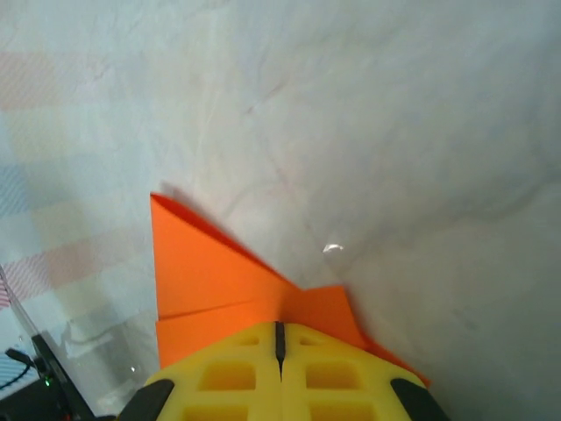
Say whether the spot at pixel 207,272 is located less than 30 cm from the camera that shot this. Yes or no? Yes.
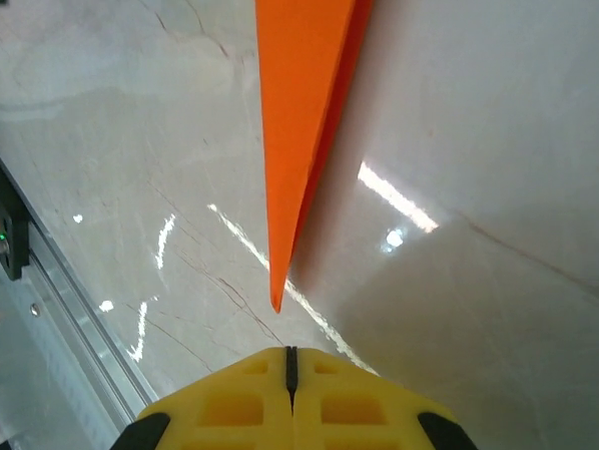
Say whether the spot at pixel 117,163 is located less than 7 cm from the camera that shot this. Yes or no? No.
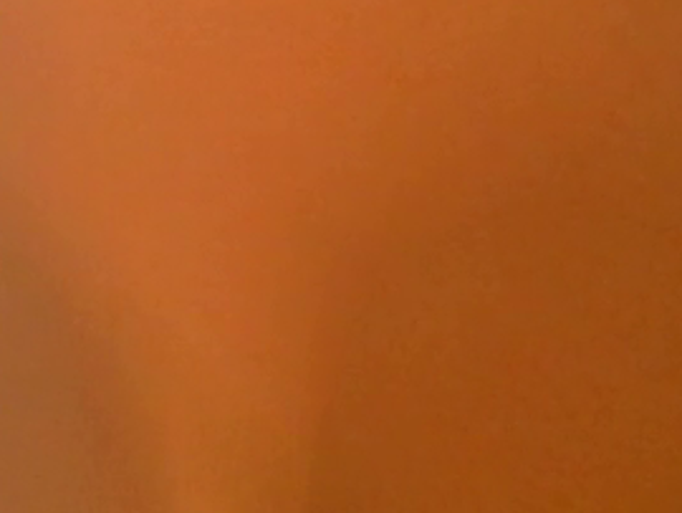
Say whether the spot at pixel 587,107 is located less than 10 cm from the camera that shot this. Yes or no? Yes.
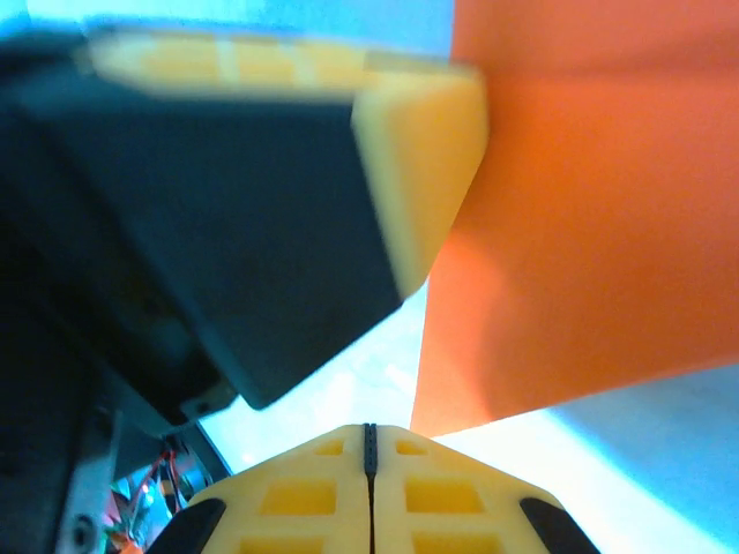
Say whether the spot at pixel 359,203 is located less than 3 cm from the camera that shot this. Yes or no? No.
